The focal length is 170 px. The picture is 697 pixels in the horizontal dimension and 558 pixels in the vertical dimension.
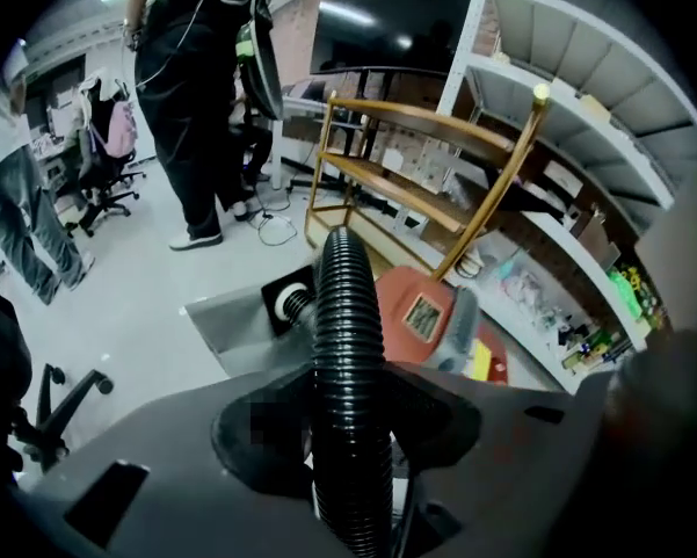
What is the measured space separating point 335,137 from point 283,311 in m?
2.025

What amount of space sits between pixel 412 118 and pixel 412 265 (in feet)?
2.005

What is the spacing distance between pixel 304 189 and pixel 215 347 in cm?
163.0

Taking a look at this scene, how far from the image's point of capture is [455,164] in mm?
549

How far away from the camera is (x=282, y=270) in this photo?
0.808 metres

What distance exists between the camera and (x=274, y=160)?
4.193ft

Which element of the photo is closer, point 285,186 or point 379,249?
point 379,249

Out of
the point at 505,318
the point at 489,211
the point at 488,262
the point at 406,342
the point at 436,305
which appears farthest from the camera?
the point at 488,262

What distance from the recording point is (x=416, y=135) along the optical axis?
42.64 inches

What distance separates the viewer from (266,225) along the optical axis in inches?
40.23

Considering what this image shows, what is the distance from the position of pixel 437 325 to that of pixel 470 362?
6.9 centimetres

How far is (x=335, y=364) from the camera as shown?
86mm

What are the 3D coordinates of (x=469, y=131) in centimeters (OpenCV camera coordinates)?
(27.3, -33.3, 28.0)

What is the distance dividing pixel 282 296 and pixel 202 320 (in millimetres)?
116

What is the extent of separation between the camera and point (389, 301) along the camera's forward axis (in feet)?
0.667

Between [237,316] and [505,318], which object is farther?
[505,318]

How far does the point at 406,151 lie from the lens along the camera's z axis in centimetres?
120.6

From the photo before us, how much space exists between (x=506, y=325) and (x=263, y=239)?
52.99 inches

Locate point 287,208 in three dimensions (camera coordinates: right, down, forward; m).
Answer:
(-0.461, -0.532, 1.231)

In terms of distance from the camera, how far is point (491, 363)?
19.1 cm

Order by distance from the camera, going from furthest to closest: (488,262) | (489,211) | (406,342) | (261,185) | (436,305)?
(261,185)
(488,262)
(489,211)
(436,305)
(406,342)

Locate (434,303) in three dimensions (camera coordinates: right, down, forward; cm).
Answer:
(10.7, 3.1, 20.7)

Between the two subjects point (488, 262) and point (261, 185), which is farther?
point (261, 185)
